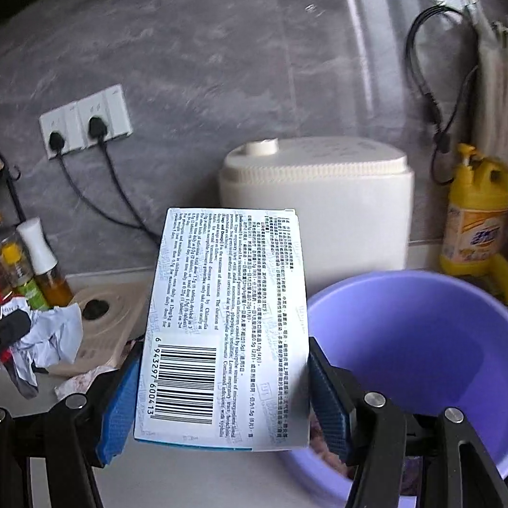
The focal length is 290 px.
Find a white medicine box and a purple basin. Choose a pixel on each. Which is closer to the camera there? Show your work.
White medicine box: pixel (228, 322), depth: about 11.1 cm
Purple basin: pixel (438, 351), depth: about 20.9 cm
Depths: 11.1 < 20.9
Closer: white medicine box
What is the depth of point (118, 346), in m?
0.411
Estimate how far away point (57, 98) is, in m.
0.390
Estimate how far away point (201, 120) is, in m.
0.409
